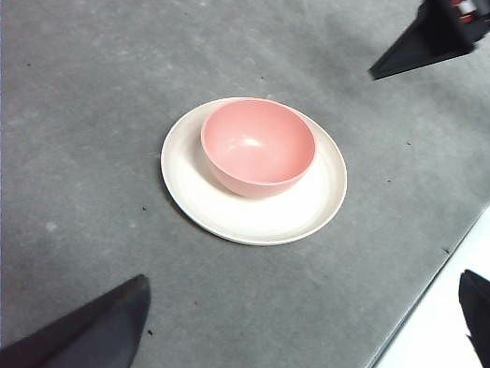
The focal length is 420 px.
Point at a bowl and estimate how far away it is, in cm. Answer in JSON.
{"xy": [257, 144], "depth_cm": 49.9}
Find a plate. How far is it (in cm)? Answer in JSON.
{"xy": [281, 224], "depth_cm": 44.4}
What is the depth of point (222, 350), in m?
0.36
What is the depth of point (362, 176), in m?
0.52
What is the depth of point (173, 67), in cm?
55.0
